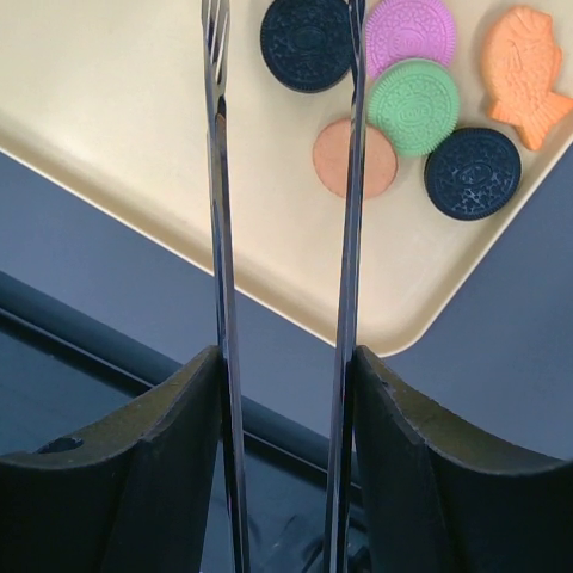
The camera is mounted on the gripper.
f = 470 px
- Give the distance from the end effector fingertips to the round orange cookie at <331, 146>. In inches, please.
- 5.0 inches
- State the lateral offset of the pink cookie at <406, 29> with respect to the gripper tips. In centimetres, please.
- right 5.5 centimetres
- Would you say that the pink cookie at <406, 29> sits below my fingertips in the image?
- no
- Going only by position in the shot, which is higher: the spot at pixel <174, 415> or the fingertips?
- the fingertips
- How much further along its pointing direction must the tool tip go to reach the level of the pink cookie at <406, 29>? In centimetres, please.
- 15.3 centimetres
